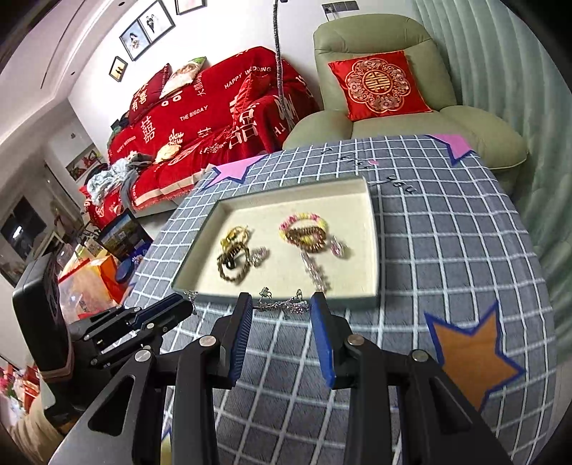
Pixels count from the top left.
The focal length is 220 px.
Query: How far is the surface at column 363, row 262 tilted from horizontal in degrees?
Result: 0
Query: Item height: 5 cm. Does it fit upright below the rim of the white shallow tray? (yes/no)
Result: No
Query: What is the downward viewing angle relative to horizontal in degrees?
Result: 42
